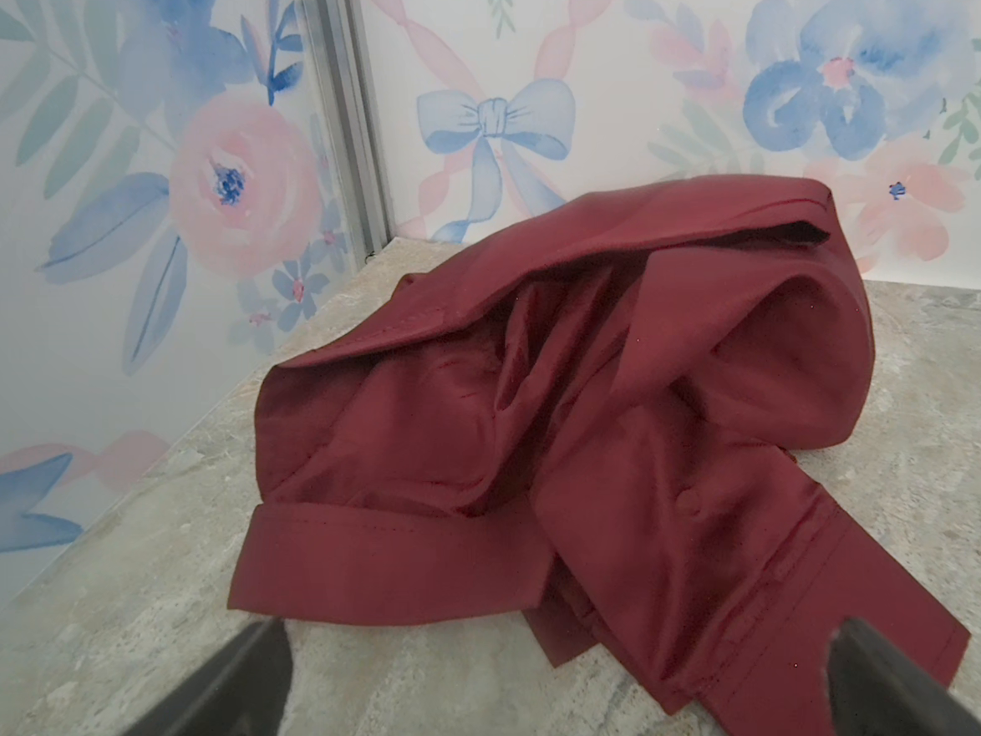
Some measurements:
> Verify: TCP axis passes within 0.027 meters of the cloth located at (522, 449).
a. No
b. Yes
a
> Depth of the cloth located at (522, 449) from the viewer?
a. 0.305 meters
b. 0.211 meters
b
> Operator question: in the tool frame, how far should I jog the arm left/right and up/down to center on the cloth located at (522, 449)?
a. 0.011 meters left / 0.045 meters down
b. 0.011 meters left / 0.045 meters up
a
